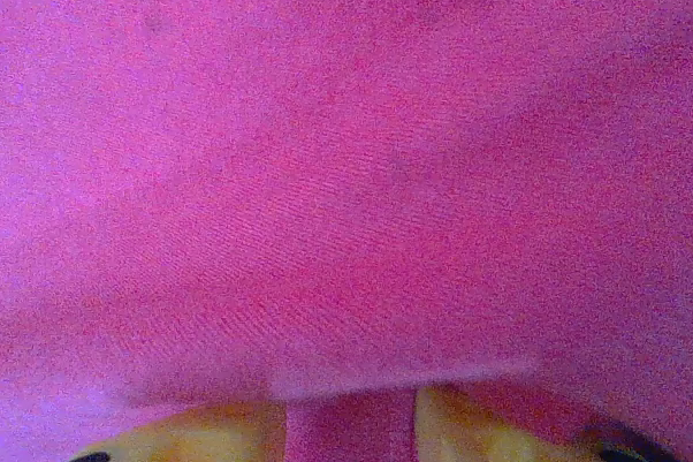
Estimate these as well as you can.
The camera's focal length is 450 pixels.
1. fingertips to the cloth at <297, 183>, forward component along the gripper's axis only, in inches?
about 0.5 in
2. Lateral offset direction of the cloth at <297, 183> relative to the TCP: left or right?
left
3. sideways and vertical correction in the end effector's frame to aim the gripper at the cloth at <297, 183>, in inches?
left by 0.4 in and up by 1.7 in
